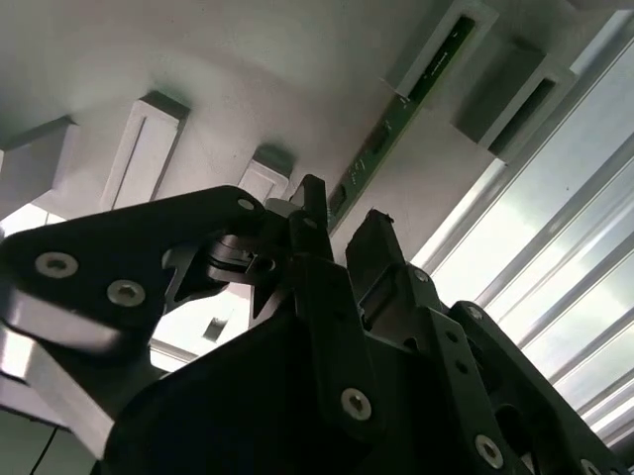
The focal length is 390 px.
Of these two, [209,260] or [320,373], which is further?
[209,260]

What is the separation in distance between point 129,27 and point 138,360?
127 millimetres

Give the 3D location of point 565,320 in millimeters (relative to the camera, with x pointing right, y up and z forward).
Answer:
(141, -48, 219)

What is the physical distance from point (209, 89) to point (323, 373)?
0.408ft

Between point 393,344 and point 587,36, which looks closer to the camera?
point 393,344

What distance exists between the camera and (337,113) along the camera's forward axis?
0.516ft

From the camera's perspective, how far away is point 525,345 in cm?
22.9

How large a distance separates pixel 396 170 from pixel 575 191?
8.8 centimetres

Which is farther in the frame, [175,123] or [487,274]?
[487,274]

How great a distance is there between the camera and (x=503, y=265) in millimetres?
202

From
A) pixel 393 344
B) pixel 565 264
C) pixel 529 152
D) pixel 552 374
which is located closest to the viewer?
pixel 393 344

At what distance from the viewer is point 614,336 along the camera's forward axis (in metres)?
0.226

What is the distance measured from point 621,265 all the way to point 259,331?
20.8 cm

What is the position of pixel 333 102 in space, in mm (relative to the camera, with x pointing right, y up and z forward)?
(7, 52, 155)

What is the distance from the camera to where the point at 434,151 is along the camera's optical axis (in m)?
0.165

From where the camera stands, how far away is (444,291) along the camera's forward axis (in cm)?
21.0

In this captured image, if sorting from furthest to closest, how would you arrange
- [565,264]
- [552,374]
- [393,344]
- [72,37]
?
1. [552,374]
2. [565,264]
3. [72,37]
4. [393,344]

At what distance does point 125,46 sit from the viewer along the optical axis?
0.144m

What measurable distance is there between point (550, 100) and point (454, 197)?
5.5 centimetres

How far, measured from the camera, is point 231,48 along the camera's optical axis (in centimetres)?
14.5

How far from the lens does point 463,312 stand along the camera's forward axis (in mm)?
120

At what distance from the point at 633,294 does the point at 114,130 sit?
0.270 m

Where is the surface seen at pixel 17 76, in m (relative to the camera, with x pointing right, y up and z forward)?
(-0.115, 0.061, 0.150)
